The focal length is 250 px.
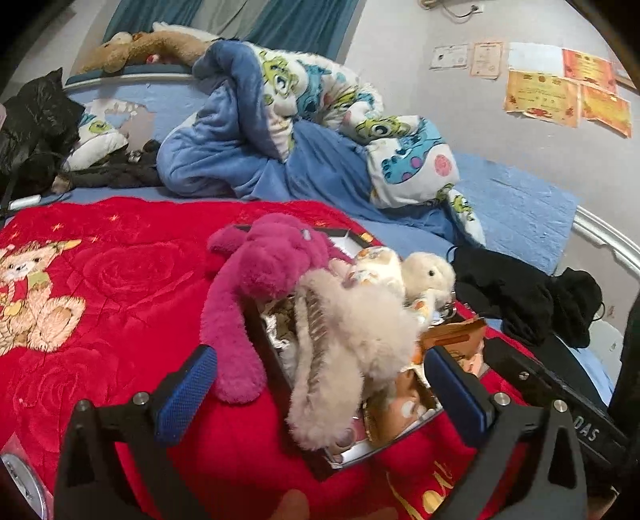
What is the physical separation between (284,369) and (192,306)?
0.135 m

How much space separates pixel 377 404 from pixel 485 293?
0.402 metres

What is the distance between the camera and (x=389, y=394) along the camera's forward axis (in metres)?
0.137

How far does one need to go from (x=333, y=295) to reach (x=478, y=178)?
1034 millimetres

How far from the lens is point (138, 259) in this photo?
259 mm

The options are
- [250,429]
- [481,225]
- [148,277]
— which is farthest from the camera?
[481,225]

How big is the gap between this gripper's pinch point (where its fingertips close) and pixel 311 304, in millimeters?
30

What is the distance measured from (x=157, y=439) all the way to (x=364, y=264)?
20.7 centimetres

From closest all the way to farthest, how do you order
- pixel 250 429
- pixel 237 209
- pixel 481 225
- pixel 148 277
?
pixel 250 429 < pixel 148 277 < pixel 237 209 < pixel 481 225

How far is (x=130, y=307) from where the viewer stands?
0.186 meters

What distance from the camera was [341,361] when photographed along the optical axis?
0.109 m

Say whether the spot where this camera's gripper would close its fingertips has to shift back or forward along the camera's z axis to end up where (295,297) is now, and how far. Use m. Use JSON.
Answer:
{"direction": "forward", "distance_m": 0.041}

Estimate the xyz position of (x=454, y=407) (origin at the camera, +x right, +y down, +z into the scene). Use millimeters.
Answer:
(51, 51, 73)

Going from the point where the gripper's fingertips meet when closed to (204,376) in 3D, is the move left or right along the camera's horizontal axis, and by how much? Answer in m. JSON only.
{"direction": "left", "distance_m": 0.052}

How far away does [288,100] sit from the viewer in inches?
24.01

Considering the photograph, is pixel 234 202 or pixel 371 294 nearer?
pixel 371 294

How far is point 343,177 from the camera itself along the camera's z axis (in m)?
0.770

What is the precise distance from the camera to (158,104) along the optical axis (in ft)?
2.344

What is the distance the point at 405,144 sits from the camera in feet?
2.448

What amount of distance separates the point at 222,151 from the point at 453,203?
845 millimetres

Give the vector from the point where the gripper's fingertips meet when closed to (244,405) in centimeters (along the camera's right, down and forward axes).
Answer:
(-5.1, 5.3, 1.1)

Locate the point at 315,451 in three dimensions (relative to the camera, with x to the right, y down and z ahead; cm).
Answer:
(-0.3, 9.4, 10.5)

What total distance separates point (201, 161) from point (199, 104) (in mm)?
548

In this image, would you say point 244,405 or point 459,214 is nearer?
point 244,405

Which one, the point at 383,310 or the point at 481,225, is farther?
the point at 481,225

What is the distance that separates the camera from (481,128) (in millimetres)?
773

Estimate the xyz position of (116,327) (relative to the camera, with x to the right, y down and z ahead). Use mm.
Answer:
(-182, 48, 158)
